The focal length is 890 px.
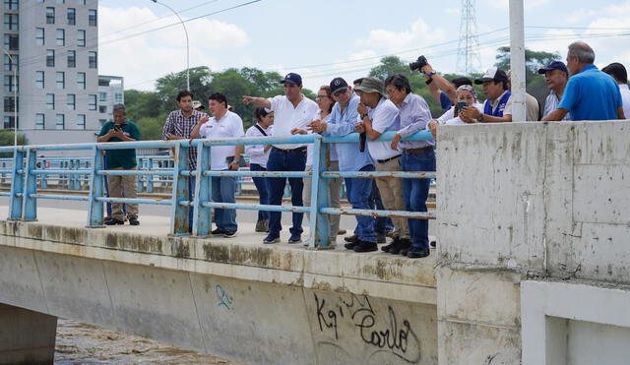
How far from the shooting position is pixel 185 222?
327 inches

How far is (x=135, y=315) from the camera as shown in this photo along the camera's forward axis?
8.81 meters

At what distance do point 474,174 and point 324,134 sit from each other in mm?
1952

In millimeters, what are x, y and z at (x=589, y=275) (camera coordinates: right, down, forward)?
(1511, 515, 4887)

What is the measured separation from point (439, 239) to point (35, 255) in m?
6.26

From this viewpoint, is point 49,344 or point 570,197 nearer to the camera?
point 570,197

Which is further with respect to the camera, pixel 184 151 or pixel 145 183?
pixel 145 183

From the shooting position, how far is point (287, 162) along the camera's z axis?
8.05 m

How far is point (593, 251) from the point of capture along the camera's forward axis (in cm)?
486

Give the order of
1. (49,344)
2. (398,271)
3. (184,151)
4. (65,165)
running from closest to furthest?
(398,271) < (184,151) < (49,344) < (65,165)

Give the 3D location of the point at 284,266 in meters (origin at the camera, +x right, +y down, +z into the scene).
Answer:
(-0.23, 0.65, 6.88)

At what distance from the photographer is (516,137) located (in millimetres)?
5125

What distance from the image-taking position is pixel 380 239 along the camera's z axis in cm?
768

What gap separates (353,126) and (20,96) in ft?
250

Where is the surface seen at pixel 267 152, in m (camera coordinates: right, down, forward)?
(-0.51, -0.33, 9.54)

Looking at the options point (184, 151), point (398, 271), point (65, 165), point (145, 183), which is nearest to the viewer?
point (398, 271)

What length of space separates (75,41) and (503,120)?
76706 millimetres

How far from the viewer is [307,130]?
801 cm

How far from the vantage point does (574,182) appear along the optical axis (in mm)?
4922

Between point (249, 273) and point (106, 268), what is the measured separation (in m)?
2.51

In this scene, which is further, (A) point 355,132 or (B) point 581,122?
(A) point 355,132

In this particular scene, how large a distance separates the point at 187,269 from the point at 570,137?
4.02m

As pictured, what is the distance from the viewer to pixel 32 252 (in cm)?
1035
